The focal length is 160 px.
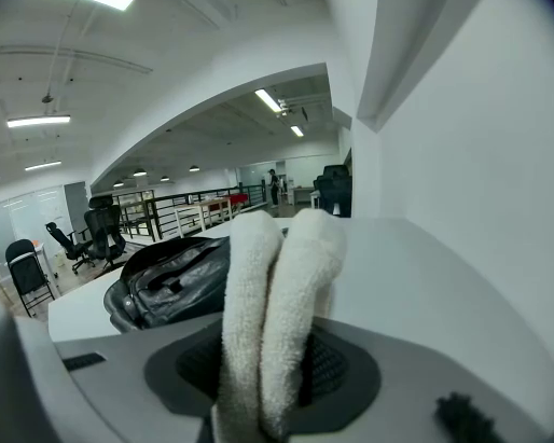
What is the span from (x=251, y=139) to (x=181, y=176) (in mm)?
2840

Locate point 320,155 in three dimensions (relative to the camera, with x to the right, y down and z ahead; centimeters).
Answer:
(150.3, -226.2, 535.7)

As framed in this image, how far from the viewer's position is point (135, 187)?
484.9 cm

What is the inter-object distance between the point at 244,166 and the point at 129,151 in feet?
11.779

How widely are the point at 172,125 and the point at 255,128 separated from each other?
3.772m

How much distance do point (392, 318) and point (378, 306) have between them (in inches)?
1.22

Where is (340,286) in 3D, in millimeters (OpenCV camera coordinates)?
(121, 122, 286)

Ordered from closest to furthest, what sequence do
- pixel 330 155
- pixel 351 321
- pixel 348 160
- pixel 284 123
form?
pixel 351 321 → pixel 348 160 → pixel 284 123 → pixel 330 155

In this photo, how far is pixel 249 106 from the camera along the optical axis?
4122 millimetres

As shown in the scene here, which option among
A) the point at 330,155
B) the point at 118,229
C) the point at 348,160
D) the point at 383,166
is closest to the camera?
the point at 383,166

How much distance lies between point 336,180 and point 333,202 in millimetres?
297

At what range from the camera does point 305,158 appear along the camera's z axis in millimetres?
5513

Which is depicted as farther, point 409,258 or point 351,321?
point 409,258

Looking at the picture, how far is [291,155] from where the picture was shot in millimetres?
5623

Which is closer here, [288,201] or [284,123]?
[284,123]

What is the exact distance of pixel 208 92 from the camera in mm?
1655

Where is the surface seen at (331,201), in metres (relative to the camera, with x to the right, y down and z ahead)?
(0.741, -0.283, 2.167)

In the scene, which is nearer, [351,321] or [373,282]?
[351,321]

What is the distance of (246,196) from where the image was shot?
4.901 meters

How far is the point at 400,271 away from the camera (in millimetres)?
301

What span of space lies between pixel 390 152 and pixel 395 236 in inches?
28.53

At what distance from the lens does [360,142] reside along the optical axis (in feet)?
4.045

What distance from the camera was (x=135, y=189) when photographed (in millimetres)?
4867
